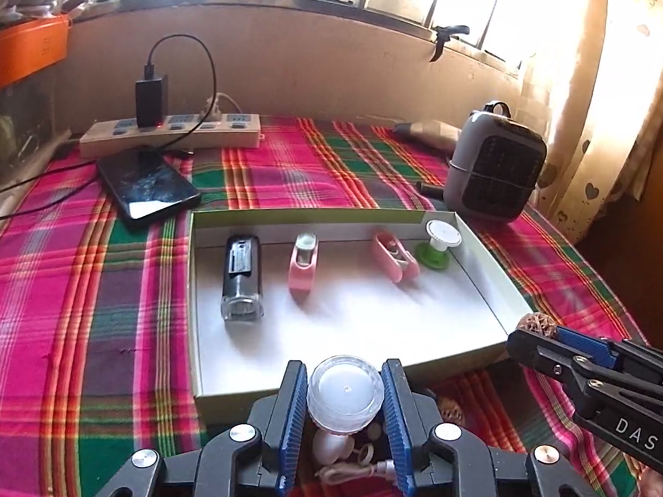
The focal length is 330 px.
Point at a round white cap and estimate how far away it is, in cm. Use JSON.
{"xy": [344, 389], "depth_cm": 11.4}
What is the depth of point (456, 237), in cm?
27.9
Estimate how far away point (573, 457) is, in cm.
17.9
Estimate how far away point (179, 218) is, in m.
0.265
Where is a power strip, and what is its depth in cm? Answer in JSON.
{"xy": [107, 138], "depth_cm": 31.0}
